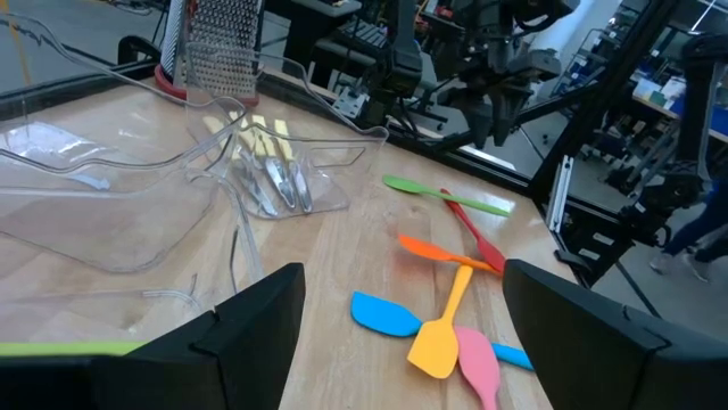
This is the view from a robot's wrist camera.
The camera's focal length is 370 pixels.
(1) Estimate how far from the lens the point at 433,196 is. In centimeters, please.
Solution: 57.8 centimeters.
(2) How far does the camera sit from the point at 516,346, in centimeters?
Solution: 36.0 centimeters.
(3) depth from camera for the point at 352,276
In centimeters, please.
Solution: 36.6 centimeters.
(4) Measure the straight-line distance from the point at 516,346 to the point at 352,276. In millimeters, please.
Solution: 176 millimeters.
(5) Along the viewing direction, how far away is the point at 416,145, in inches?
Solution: 27.5 inches.
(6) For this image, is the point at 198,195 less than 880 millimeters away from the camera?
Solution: Yes.
